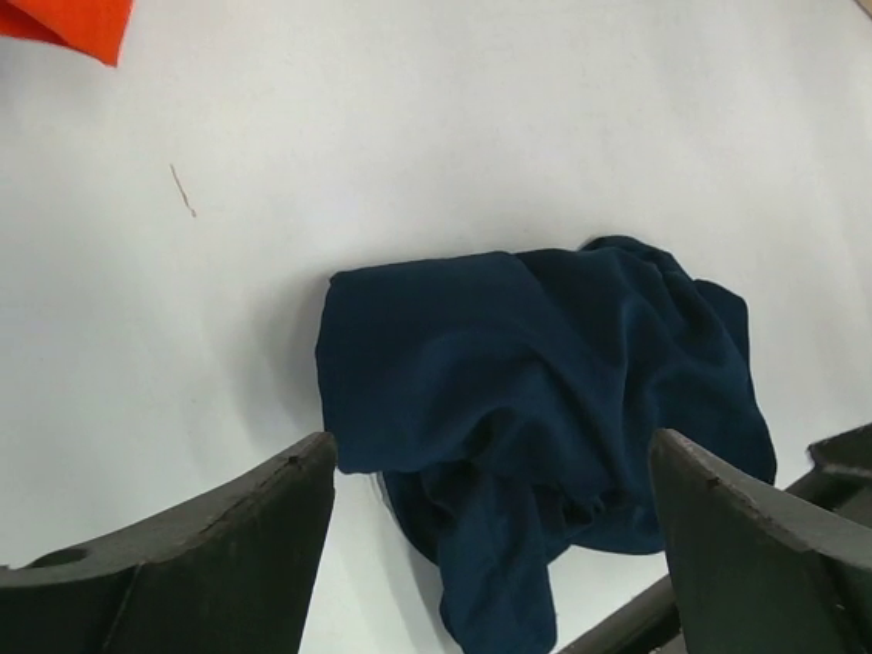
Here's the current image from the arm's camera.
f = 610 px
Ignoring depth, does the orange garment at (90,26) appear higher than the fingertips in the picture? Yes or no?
Yes.
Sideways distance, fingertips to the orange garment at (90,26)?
Close to 12 cm left.
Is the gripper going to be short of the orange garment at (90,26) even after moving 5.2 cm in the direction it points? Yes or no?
yes
